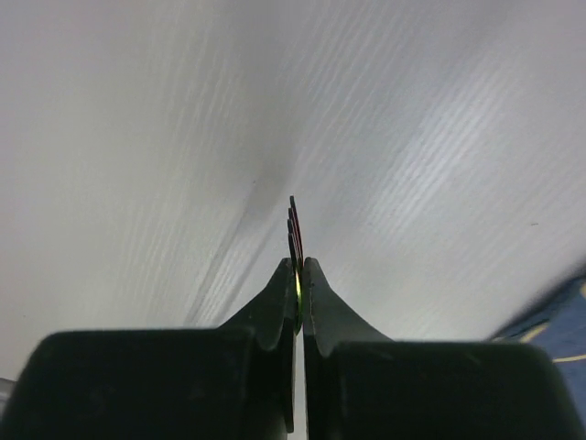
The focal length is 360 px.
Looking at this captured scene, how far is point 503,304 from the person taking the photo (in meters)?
0.208

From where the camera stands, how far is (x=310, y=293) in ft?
0.334

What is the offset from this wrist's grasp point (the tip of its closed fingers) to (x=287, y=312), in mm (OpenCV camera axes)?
(-4, 3, -61)

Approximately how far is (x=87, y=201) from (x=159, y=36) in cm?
9.5

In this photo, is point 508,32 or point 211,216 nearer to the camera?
point 508,32

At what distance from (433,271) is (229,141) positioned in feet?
0.423

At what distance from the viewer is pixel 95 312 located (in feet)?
0.771

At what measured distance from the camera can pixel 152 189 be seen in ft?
0.579

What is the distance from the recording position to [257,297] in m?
0.100

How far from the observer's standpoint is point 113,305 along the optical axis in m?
0.230

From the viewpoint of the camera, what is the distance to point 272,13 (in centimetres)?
12.9

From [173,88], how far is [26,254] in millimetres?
145

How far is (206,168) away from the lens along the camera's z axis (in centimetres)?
16.8

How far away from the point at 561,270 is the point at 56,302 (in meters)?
0.305

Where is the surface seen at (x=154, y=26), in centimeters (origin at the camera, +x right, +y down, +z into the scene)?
(-5.4, -7.4, 13.4)

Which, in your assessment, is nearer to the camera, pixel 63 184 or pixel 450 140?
pixel 450 140

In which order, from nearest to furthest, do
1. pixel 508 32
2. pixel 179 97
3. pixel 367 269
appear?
pixel 508 32
pixel 179 97
pixel 367 269

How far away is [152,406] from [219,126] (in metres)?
0.140

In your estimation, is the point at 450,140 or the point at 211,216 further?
the point at 211,216

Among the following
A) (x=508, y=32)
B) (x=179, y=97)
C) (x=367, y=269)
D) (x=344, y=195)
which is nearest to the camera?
(x=508, y=32)

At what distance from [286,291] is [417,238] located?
4.15 inches

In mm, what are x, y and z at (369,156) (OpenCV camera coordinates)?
(32, -29, 160)

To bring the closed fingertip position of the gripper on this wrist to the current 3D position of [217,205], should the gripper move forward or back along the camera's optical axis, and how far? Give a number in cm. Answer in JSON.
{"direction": "forward", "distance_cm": 3.1}

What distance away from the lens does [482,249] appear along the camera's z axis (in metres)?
0.186

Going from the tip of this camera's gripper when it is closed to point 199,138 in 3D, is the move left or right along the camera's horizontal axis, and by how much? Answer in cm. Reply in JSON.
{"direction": "left", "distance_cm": 4.5}

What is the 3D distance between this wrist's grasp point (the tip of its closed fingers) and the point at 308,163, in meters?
0.048

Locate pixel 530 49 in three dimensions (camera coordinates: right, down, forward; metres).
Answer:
(0.086, -0.064, 0.131)
